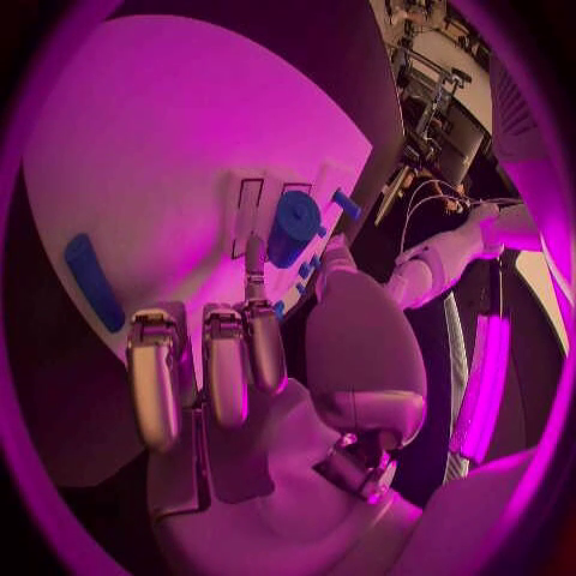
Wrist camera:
Looking through the camera, pixel (346, 159) is about 7.5 inches away.
Comparing pixel (292, 211) with pixel (172, 139), the nearer to the camera is pixel (172, 139).
Pixel (202, 167) has a depth from the camera of 3.0 inches.
Between pixel (298, 179) and pixel (292, 211), the distance is 1.2 inches.
The actual distance between pixel (202, 167) and pixel (198, 205) is close to 0.8 inches.
Of pixel (198, 205) and pixel (298, 179), the camera is closer to pixel (198, 205).
